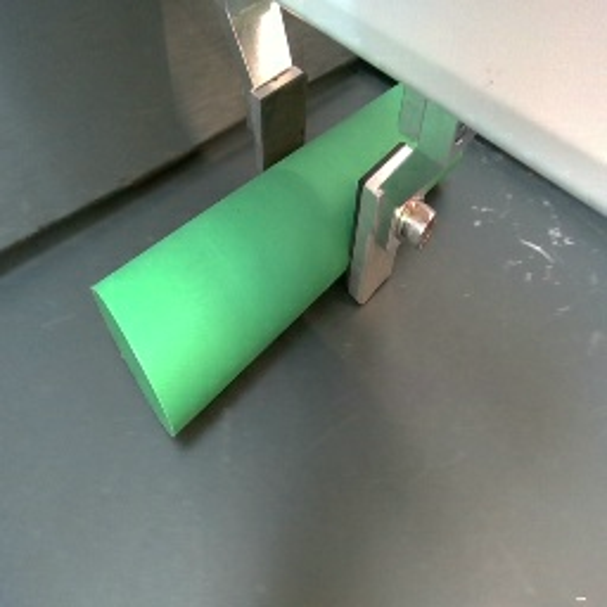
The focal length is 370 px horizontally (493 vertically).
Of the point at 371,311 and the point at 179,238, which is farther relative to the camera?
the point at 371,311

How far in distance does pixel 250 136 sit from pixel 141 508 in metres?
0.14

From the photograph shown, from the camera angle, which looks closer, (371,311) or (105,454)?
(105,454)

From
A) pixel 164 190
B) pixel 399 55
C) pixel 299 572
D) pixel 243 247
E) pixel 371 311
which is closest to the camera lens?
pixel 399 55

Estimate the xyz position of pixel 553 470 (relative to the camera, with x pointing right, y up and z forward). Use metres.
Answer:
(0.077, -0.037, 0.110)

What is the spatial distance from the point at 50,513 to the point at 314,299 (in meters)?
0.09

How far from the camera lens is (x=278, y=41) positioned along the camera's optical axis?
139 mm

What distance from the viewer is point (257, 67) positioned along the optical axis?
0.447ft

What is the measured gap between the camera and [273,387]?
4.71 inches

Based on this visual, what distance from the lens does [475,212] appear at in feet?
0.56

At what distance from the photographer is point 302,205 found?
0.13m

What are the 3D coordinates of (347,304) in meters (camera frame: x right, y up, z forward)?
(0.019, 0.000, 0.139)

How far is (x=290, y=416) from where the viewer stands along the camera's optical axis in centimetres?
11.5

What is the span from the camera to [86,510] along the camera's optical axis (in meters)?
0.10

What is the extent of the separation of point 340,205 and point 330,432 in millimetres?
62

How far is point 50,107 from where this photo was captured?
141mm

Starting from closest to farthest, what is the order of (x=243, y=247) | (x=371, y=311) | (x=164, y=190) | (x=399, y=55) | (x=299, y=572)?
(x=399, y=55), (x=299, y=572), (x=243, y=247), (x=371, y=311), (x=164, y=190)

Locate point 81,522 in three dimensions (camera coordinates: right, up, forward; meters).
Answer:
(-0.056, -0.043, 0.096)

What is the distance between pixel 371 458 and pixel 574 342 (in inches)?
3.43

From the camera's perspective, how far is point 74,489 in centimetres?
10.1

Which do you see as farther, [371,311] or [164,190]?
[164,190]

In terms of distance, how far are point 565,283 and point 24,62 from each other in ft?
0.72

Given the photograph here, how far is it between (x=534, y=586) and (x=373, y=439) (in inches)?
1.89
